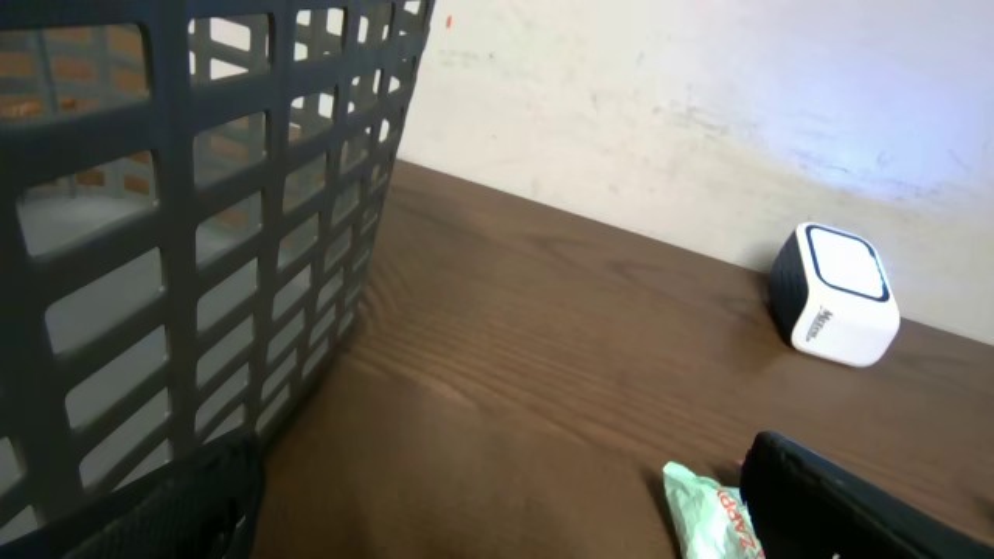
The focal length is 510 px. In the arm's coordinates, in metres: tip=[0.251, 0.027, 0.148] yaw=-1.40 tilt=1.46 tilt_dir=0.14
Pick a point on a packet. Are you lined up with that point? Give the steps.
Packet: at (712, 520)
Going straight down, the gripper lands: below the picture
Offset right in the picture ≈ 0.149 m
Offset up in the picture ≈ 0.090 m
Picture right, in the arm's axes = (cos(yaw), sin(yaw)) = (cos(-1.40), sin(-1.40)) = (0.170, -0.985)
Picture up, in the arm's axes = (-sin(yaw), cos(yaw)) = (0.985, 0.170)
Move = offset right · picture right + offset up · picture up = 0.149 · (0.170, -0.985) + 0.090 · (0.985, 0.170) = (0.114, -0.131) m
Goal = tip + move = (0.251, 0.027) + (0.114, -0.131) = (0.365, -0.104) m
Distance to move = √(0.114² + (-0.131)²) = 0.174 m
Lined up (within 0.02 m)? 0.174 ≥ 0.02, so no
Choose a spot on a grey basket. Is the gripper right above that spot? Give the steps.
Grey basket: at (202, 114)
Going straight down, the gripper lands: below the picture
Offset right in the picture ≈ -0.077 m
Offset up in the picture ≈ 0.052 m
Picture right, in the arm's axes = (cos(yaw), sin(yaw)) = (cos(-1.40), sin(-1.40)) = (0.170, -0.985)
Picture up, in the arm's axes = (-sin(yaw), cos(yaw)) = (0.985, 0.170)
Move = offset right · picture right + offset up · picture up = -0.077 · (0.170, -0.985) + 0.052 · (0.985, 0.170) = (0.038, 0.085) m
Goal = tip + move = (0.251, 0.027) + (0.038, 0.085) = (0.289, 0.112) m
Distance to move = √(0.038² + 0.085²) = 0.093 m
Lined up (within 0.02 m)? 0.093 ≥ 0.02, so no
